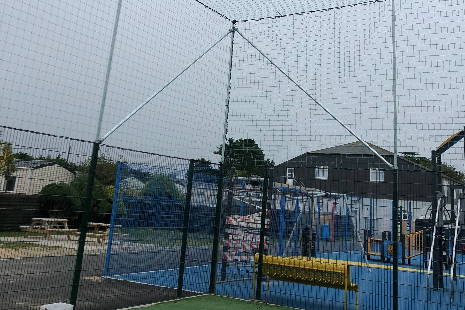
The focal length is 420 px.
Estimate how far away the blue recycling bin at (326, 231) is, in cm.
789.8
